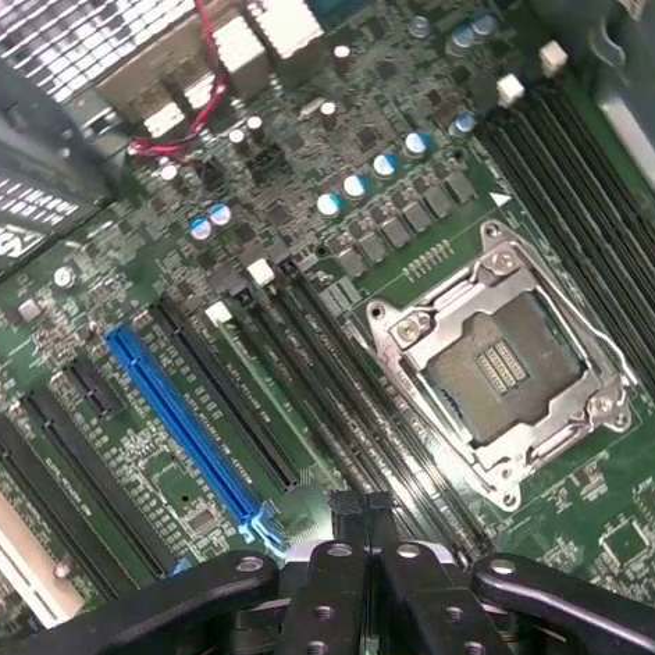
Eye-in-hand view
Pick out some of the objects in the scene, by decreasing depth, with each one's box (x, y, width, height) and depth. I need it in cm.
silver CPU socket: [367, 221, 267, 291]; 22.1 cm
black memory slot: [268, 288, 203, 265]; 21.6 cm
black memory slot: [149, 298, 151, 194]; 20.9 cm
blue expansion slot: [106, 324, 176, 231]; 20.9 cm
blue silver capacitor: [470, 10, 28, 33]; 20.9 cm
blue silver capacitor: [373, 153, 25, 26]; 20.8 cm
blue silver capacitor: [189, 216, 24, 25]; 20.8 cm
blue silver capacitor: [209, 203, 23, 24]; 20.7 cm
blue silver capacitor: [445, 24, 31, 33]; 20.7 cm
black memory slot: [21, 387, 156, 190]; 20.6 cm
black memory slot: [63, 355, 61, 64]; 20.6 cm
red wire: [129, 0, 98, 164]; 20.5 cm

